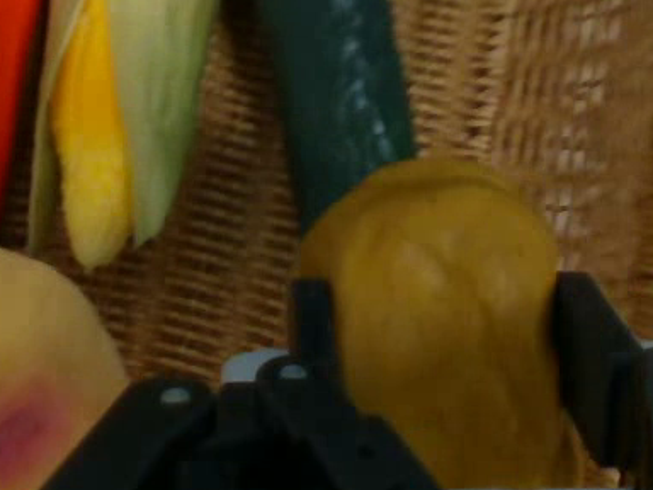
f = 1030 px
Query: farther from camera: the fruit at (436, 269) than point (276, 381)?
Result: Yes.
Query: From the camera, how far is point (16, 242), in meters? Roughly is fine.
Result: 0.33 m.
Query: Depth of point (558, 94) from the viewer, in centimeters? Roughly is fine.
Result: 35 cm.
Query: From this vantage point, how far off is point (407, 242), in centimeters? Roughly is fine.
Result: 19 cm.
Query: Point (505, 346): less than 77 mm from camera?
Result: No.
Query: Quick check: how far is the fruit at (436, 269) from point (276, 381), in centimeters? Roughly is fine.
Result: 5 cm.
